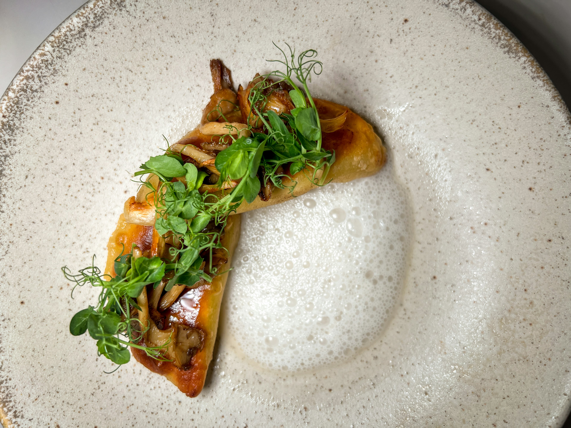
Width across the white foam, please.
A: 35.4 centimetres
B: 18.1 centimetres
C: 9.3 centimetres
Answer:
C: 9.3 centimetres
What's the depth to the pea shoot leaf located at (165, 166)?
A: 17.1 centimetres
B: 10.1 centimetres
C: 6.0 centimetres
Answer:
A: 17.1 centimetres
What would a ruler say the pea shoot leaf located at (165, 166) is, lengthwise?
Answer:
1.7 centimetres
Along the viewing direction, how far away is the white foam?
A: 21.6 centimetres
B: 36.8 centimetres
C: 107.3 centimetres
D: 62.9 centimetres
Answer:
A: 21.6 centimetres
